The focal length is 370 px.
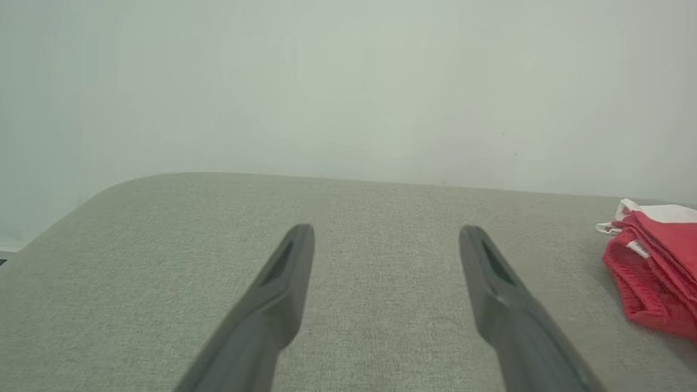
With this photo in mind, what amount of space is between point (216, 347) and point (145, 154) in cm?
69.3

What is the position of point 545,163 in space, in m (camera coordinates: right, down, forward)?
(0.362, -0.062, 0.642)

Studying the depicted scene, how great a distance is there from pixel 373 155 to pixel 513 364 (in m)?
0.59

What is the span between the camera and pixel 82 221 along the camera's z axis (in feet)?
1.25

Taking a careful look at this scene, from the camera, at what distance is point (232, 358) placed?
66 mm

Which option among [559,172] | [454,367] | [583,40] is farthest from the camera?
[559,172]

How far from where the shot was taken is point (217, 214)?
38.1 centimetres

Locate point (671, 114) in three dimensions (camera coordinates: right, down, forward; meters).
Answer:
(0.571, -0.148, 0.594)

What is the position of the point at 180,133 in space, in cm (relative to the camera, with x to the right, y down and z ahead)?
(-28.7, -10.8, 64.7)

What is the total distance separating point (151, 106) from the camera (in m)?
0.63

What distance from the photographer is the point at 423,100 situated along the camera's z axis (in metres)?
0.61

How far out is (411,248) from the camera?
32.2 cm

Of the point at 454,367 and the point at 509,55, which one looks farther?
the point at 509,55

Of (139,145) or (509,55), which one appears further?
(139,145)

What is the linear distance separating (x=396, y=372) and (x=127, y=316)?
0.623 ft

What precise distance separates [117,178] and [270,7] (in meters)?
0.41

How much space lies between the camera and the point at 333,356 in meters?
0.22

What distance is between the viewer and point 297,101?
2.025ft

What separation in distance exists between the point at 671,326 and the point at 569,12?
0.50 m

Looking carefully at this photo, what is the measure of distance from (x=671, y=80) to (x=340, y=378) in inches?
28.73

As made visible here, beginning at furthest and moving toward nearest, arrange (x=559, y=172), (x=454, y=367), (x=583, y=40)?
(x=559, y=172)
(x=583, y=40)
(x=454, y=367)

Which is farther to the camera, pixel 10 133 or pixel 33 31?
pixel 10 133

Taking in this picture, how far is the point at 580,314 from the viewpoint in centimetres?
25.2
